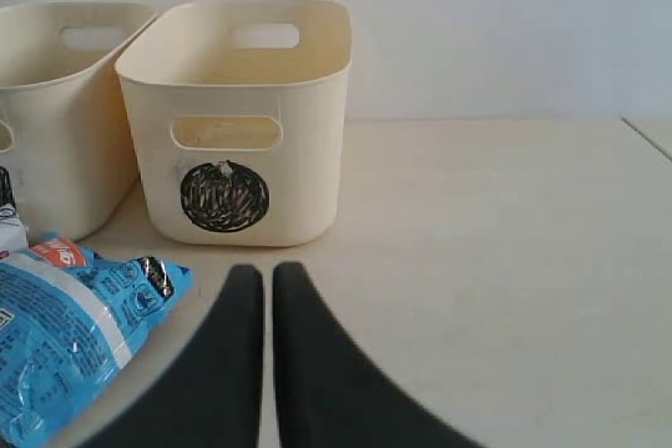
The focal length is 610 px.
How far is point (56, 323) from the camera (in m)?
0.34
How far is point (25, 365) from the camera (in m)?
0.32
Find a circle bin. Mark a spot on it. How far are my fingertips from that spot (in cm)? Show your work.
Where the fingertips would meet: at (268, 304), depth ≈ 12.0 cm
Circle bin: at (246, 55), depth ≈ 65.0 cm
Forward = object depth − fingertip depth = 65.0 − 12.0 = 53.0 cm
Right of the fingertips ≈ -2.6 cm
Down from the fingertips ≈ -12.3 cm
Total distance = √(forward² + right² + down²) = √(53.0² + (-2.6)² + (-12.3)²) = 54.5 cm
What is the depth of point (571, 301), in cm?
42.4
